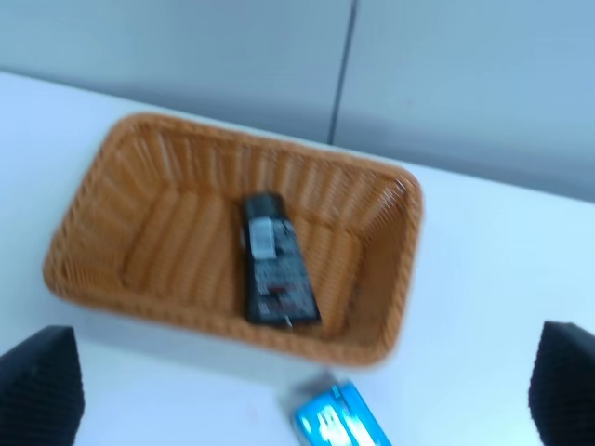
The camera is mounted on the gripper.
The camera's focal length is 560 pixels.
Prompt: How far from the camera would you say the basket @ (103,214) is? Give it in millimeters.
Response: 514

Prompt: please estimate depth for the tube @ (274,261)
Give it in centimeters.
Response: 50.3

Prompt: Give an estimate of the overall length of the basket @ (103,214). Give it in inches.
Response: 11.7

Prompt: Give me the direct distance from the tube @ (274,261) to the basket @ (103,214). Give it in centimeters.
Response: 16.3

